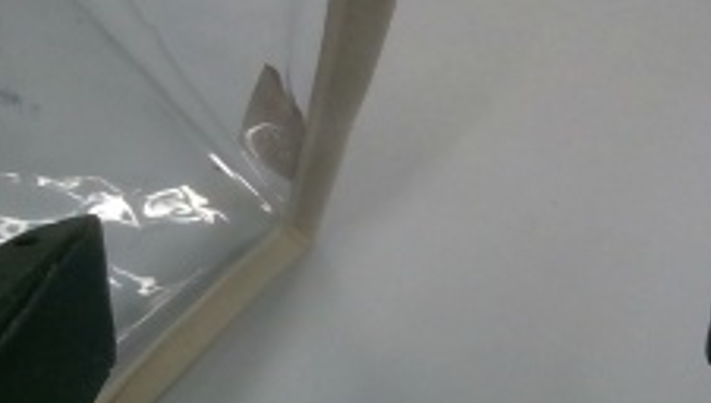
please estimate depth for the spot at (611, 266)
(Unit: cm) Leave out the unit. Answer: 23.9
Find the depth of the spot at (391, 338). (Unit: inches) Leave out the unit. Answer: 7.9
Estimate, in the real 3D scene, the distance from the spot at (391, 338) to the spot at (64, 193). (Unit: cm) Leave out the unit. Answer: 10.1
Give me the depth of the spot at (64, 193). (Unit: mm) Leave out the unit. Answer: 188
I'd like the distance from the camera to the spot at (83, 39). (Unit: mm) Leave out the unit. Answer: 207
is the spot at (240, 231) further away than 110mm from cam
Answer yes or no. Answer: Yes
